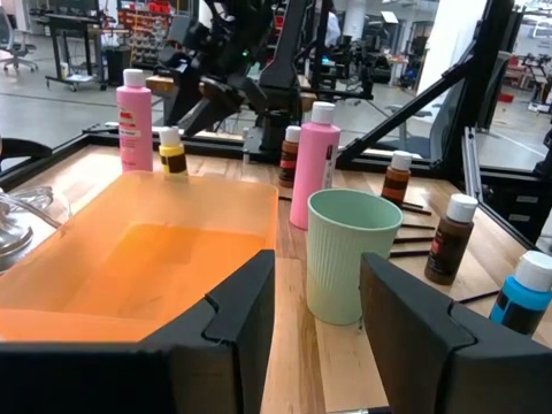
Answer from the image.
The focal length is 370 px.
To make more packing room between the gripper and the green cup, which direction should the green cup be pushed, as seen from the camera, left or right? Right
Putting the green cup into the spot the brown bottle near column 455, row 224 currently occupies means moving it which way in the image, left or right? Right
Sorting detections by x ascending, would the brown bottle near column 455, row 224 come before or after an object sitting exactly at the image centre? After
